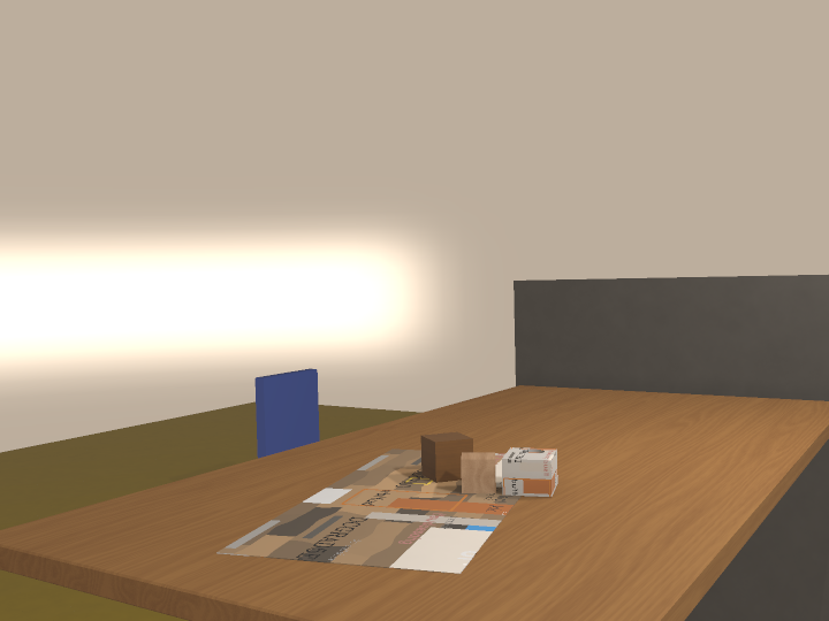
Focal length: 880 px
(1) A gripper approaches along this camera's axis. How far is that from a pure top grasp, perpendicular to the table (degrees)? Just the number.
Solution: 88
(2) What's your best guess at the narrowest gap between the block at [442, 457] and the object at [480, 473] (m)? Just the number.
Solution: 0.028
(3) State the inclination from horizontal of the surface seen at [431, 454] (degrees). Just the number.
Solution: 90
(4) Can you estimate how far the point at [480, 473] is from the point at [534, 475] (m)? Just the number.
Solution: 0.071
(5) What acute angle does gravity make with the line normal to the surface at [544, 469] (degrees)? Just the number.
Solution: 90
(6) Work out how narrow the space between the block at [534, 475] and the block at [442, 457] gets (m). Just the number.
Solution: 0.055
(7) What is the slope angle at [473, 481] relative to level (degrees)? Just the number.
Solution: 90
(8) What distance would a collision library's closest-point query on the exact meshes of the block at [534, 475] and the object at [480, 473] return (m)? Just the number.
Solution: 0.009
